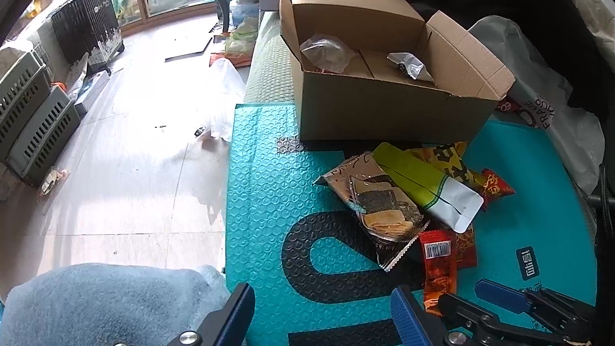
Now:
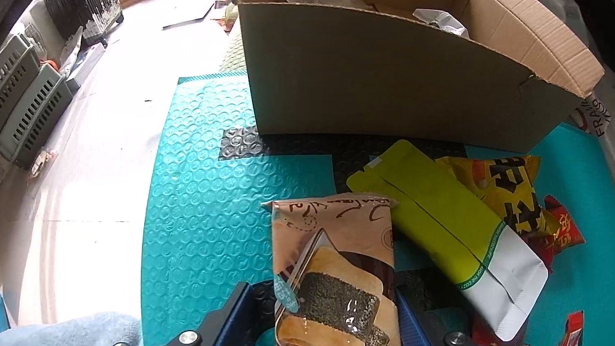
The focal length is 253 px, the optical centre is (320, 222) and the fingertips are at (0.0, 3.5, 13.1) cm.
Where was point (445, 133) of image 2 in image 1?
[406, 136]
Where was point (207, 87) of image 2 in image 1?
[258, 111]
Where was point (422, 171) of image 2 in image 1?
[397, 156]
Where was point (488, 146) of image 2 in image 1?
[437, 141]
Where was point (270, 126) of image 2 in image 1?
[307, 136]
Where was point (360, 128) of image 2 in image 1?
[359, 135]
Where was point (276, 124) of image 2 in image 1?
[310, 134]
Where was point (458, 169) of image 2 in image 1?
[415, 154]
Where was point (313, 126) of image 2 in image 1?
[332, 135]
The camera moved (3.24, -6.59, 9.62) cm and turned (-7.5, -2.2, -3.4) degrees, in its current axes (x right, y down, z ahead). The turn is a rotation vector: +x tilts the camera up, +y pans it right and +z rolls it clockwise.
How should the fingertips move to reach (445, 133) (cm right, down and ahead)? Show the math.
In image 1: (406, 136)
Lens distortion: too large to triangulate
Depth ~ 14.6 cm
Right of the camera ~ 8.3 cm
Down from the camera ~ -5.9 cm
From the fingertips = (right, down, depth) - fingertips = (8.3, -5.9, 14.6) - (0.0, 3.5, 13.1) = (8.3, -9.4, 1.5) cm
Between the fingers? no
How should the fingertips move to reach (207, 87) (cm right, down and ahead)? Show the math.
In image 1: (258, 111)
Lens distortion: too large to triangulate
Depth ~ 15.9 cm
Right of the camera ~ -8.7 cm
Down from the camera ~ -10.3 cm
From the fingertips = (right, down, depth) - fingertips = (-8.7, -10.3, 15.9) - (0.0, 3.5, 13.1) = (-8.7, -13.8, 2.8) cm
Between the fingers? no
